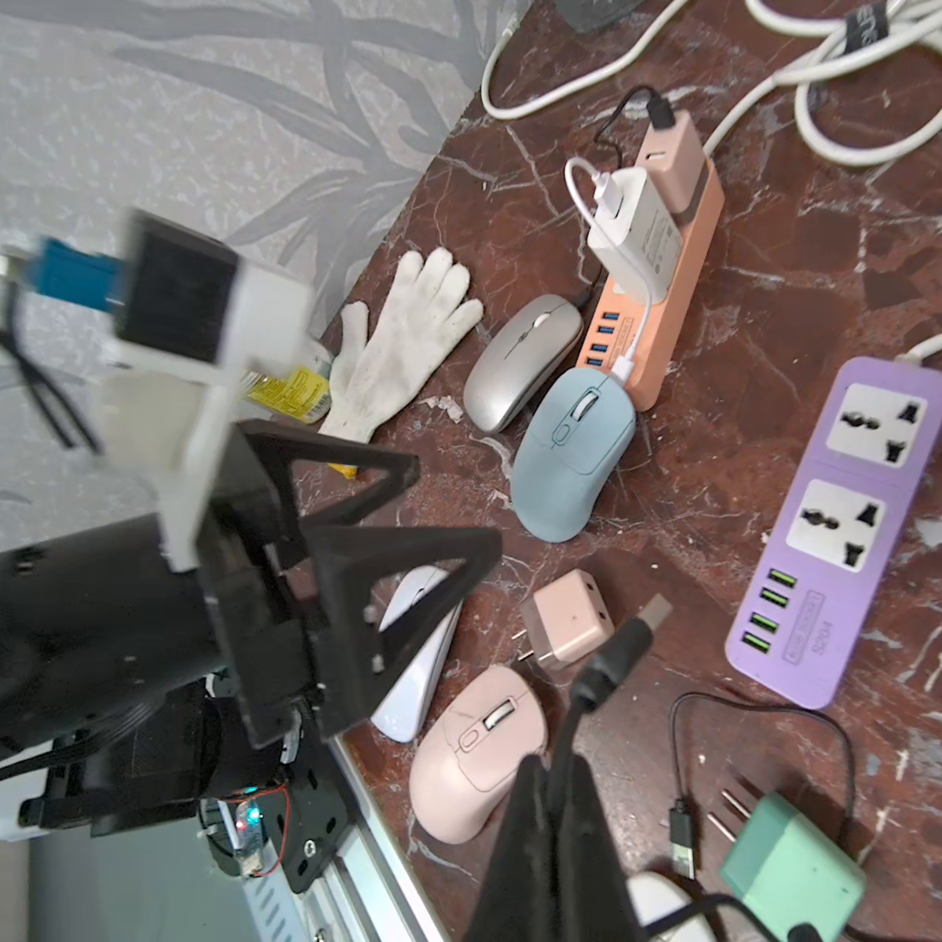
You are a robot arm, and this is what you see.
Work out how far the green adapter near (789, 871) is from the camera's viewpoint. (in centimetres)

22.5 centimetres

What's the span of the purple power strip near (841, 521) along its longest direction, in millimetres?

159 millimetres

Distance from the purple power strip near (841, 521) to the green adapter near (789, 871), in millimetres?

144 millimetres

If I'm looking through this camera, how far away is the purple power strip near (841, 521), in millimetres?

251 millimetres

